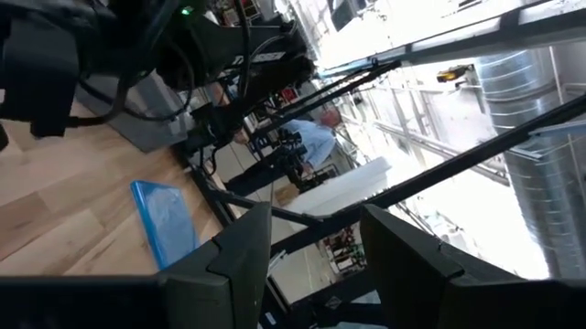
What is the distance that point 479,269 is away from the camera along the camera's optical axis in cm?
6.2

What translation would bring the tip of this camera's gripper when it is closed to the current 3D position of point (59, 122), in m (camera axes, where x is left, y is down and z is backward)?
(0.164, -0.049, -0.082)

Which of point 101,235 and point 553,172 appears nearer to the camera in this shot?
point 101,235

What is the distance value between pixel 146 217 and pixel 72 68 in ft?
1.22

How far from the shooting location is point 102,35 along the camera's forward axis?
0.23m

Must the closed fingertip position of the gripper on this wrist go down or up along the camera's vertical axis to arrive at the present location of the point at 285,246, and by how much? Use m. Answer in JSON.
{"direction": "down", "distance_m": 0.197}

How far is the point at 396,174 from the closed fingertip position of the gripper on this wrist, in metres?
4.27

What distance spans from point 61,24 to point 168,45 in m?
0.08

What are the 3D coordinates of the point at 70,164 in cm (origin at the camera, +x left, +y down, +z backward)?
(30.9, -0.3, -40.2)

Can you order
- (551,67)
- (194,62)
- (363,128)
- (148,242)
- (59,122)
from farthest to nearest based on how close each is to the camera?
(363,128) > (551,67) > (148,242) > (194,62) > (59,122)

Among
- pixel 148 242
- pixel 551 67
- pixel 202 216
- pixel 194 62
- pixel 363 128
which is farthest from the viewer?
pixel 363 128

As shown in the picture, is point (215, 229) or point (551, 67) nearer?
point (215, 229)

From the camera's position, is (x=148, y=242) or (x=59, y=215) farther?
(x=148, y=242)

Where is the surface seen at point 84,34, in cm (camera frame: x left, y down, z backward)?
(15.7, -9.9, -21.8)

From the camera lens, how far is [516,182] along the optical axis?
212.3 cm

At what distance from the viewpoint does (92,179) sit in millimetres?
431

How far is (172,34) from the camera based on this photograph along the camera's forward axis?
0.26 m

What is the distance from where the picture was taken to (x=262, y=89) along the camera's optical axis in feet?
1.85

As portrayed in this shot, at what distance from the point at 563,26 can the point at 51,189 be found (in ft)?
6.32

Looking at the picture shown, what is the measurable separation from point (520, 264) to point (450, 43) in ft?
7.31

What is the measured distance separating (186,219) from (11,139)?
338 millimetres

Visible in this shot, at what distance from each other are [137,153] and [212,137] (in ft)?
0.60

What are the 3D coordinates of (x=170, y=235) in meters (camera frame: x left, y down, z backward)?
(0.228, 0.124, -0.541)

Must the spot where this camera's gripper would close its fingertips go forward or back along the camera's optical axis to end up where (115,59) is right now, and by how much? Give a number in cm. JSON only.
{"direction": "forward", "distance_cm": 13.0}

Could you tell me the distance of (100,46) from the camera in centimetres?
22.9

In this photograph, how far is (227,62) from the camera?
0.36 meters

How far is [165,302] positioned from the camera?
34mm
